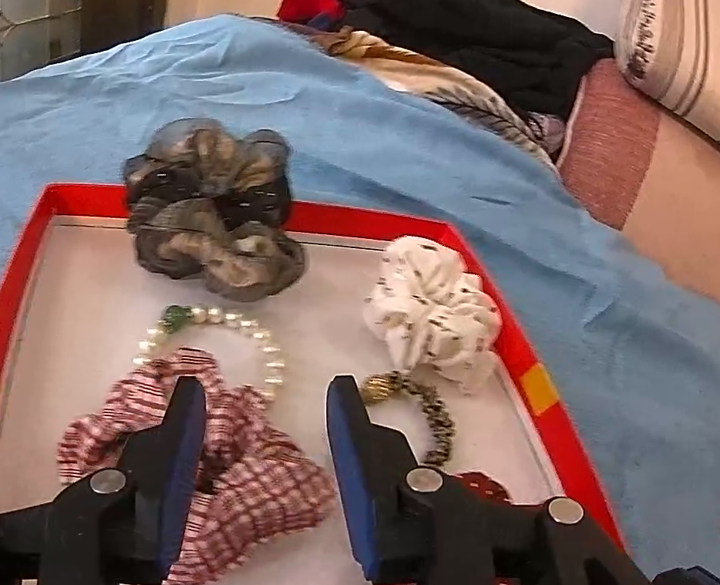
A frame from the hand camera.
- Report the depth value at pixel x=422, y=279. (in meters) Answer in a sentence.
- The distance from the camera to pixel x=422, y=279 is 0.260 m.
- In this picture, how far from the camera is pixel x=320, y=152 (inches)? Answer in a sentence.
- From where the picture was taken, pixel x=320, y=152 is about 15.9 in away.
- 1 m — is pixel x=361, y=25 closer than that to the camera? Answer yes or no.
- Yes.
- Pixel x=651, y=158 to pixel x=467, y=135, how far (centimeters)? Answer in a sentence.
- Measured point to point, pixel x=651, y=158 and pixel x=467, y=135 are 25.9 cm apart.
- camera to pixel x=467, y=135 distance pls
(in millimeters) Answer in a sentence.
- Pixel x=467, y=135 has a depth from the camera of 503 mm.
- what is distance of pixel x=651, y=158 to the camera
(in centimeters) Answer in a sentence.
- Pixel x=651, y=158 is at a depth of 51.1 cm.
